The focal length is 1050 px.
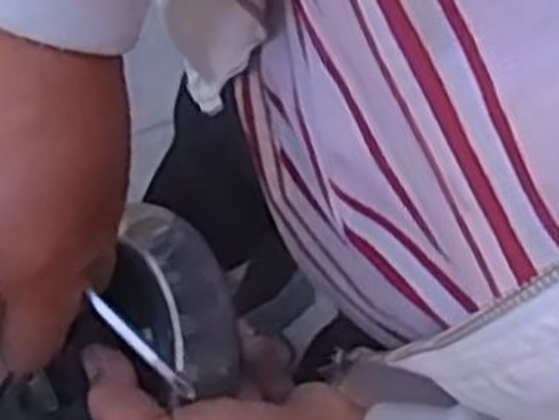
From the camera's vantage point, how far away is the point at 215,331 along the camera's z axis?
458 millimetres

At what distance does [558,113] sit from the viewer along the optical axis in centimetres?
22.2

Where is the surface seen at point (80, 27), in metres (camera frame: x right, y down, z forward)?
(-0.065, -0.060, 0.337)

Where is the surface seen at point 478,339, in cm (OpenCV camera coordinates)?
(4.7, 3.1, 26.0)

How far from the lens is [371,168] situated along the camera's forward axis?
0.321 m

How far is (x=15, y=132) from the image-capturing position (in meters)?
0.338

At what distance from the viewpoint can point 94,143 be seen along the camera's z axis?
346mm

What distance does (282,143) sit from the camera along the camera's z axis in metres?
0.401

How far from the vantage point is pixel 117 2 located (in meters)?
0.337

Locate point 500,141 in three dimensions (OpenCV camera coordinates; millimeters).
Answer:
(48, -15, 235)

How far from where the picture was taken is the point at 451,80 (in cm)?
23.9

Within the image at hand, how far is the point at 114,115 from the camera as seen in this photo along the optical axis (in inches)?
13.89
